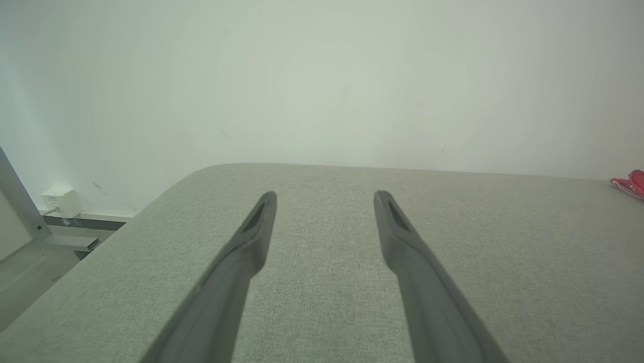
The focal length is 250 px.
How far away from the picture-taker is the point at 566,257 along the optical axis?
269mm

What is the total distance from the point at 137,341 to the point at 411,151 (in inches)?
25.87

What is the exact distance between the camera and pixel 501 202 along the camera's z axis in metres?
0.372

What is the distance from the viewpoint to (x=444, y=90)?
58.9cm

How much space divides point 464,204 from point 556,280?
0.472 feet

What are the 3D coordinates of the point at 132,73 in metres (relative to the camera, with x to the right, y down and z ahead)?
(-0.500, -0.313, 0.618)

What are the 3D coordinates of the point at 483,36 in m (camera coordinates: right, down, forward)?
(0.367, -0.354, 0.532)

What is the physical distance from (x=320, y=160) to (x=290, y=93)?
0.192 metres

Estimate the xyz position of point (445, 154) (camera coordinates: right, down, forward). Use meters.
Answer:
(0.337, -0.102, 0.658)

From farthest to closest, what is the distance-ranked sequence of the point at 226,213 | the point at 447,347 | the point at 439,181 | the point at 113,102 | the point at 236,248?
the point at 113,102 > the point at 439,181 > the point at 226,213 > the point at 236,248 > the point at 447,347

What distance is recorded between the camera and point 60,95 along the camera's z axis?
654 millimetres

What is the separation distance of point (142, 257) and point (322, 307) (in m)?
0.224

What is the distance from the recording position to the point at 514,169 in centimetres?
65.6

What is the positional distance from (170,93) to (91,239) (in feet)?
1.706

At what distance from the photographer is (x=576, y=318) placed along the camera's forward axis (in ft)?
0.688

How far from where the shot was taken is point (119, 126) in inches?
27.00

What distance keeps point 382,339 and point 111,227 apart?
3.240 feet

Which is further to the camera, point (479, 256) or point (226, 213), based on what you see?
point (226, 213)

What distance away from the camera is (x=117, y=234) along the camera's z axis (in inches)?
13.15

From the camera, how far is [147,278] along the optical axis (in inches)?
10.05

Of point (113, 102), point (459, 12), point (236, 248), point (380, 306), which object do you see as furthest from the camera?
point (113, 102)

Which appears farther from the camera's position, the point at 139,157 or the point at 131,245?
the point at 139,157
